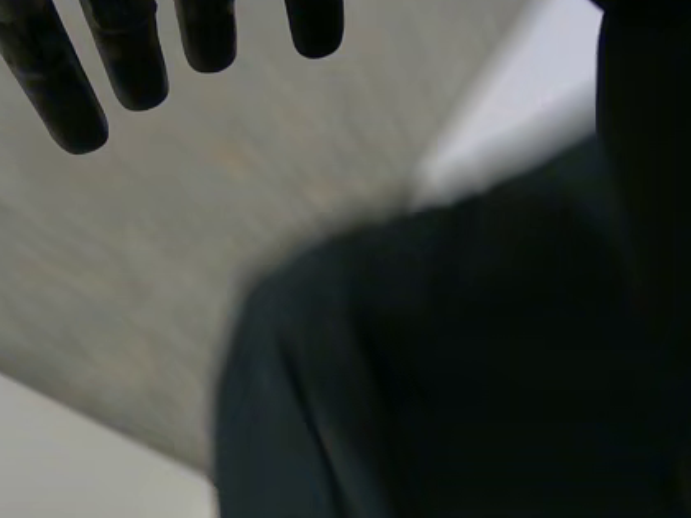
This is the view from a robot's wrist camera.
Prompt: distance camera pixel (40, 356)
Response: Maybe 54cm.

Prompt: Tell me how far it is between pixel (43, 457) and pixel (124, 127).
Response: It comes to 27cm.

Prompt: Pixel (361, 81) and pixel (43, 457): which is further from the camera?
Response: The farther one is pixel (361, 81).

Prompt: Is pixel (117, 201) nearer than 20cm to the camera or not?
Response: no

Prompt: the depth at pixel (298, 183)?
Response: That's 58cm.

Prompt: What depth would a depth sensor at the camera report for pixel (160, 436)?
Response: Around 58cm.

